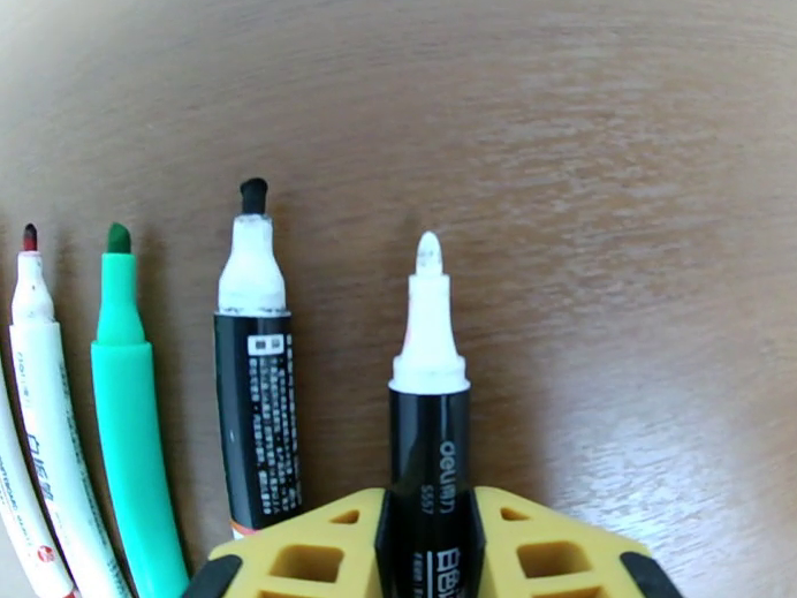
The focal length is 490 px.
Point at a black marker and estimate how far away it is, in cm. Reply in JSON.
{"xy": [431, 390], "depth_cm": 7.5}
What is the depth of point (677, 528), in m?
0.09
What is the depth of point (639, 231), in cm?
9.1
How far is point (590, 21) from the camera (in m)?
0.09
